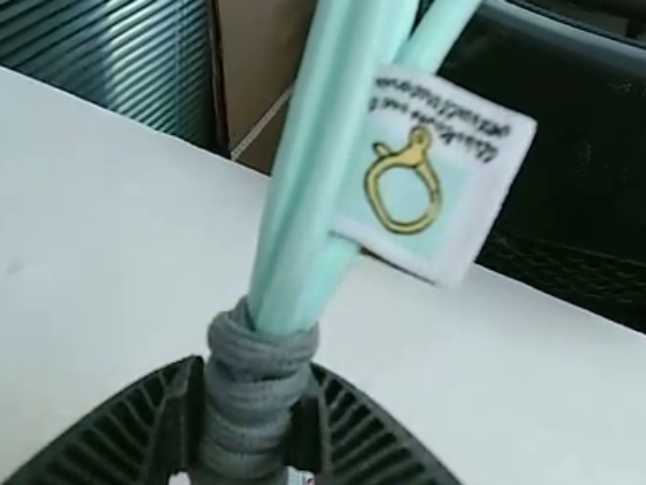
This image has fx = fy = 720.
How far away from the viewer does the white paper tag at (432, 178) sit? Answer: 4.4 in
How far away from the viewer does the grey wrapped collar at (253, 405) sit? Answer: 4.7 in
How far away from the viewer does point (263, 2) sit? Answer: 57.7 in
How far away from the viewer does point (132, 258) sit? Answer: 22.5 in
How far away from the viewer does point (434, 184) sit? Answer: 4.4 in
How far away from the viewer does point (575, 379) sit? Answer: 21.9 in
